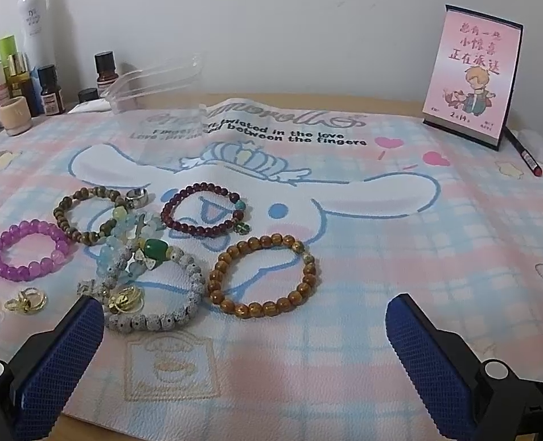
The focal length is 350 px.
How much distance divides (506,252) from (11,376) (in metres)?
0.279

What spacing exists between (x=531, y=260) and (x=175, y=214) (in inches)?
10.61

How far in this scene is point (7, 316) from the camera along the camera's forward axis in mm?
167

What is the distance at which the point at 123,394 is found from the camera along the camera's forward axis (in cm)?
13.9

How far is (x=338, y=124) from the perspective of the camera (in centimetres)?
38.9

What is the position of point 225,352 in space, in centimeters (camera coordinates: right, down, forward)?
(-2.2, 6.6, 16.5)

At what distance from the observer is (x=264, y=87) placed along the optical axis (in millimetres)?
508

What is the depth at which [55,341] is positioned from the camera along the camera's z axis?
0.238 feet

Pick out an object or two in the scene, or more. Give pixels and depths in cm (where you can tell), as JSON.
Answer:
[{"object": "pink card stand", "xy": [472, 70], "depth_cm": 33.4}, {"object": "gold charm", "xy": [26, 300], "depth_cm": 17.6}, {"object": "pen", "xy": [526, 155], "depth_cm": 33.1}, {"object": "clear plastic box", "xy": [161, 93]}]

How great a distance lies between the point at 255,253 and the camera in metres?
0.224

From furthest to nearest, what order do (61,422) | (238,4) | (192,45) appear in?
(192,45), (238,4), (61,422)

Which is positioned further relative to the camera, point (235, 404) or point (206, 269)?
point (206, 269)

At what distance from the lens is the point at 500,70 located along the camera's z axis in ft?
1.030

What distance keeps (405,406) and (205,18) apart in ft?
1.711

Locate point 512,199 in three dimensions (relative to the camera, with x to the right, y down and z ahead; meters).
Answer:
(0.227, -0.016, 0.271)

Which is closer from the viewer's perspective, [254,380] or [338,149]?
[254,380]

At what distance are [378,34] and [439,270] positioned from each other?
1.280 feet

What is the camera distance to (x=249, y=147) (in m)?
0.339
